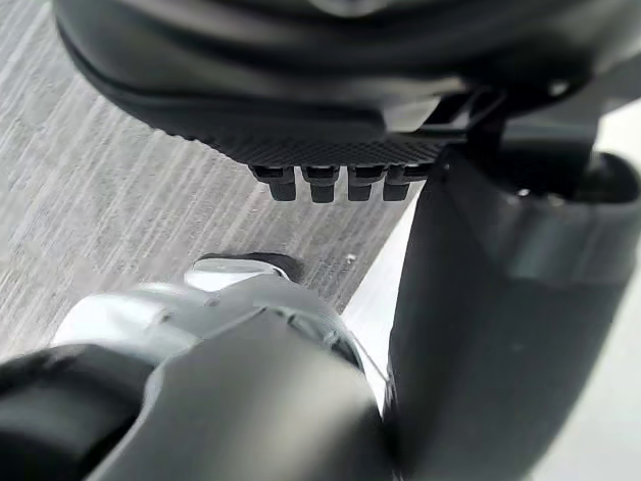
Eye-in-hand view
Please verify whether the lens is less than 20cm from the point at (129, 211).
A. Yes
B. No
B. No
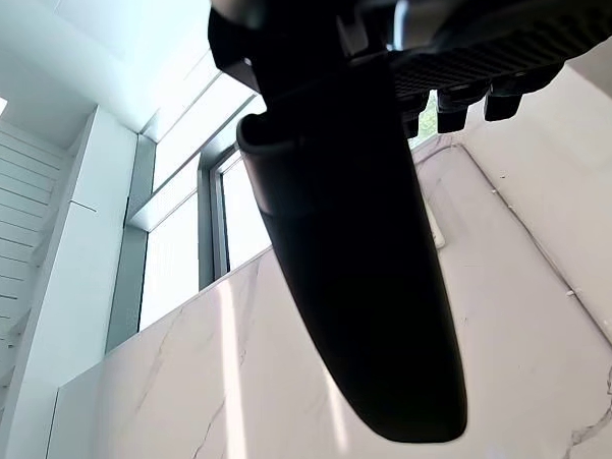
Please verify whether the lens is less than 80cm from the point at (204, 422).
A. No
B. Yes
B. Yes
